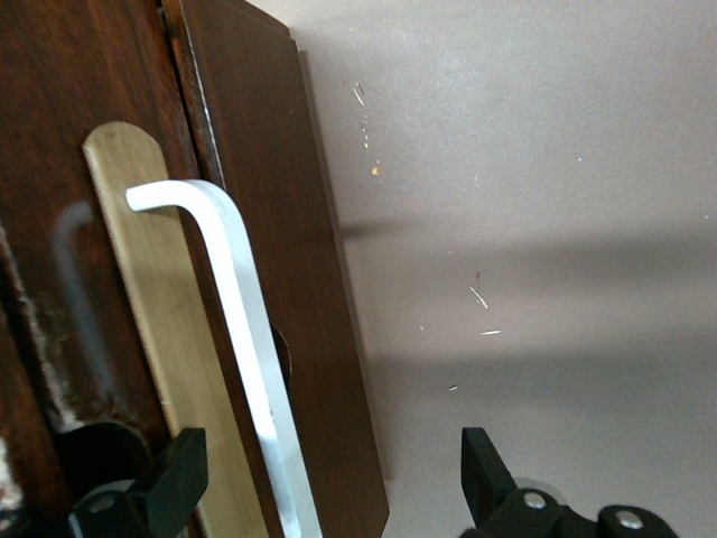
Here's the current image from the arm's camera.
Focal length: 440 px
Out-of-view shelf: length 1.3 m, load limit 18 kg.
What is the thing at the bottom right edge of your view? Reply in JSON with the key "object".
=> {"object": "black gripper finger"}
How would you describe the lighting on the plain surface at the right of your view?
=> Dim, with soft shadows
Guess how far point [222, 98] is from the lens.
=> approx. 179 millimeters
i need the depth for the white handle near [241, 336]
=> approx. 136 millimeters
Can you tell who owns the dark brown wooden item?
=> No, I can't tell from the photo who owns it.
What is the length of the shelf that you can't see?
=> The out-of-view shelf is 1.3 m long.
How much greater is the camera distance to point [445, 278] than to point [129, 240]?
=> approx. 139 millimeters
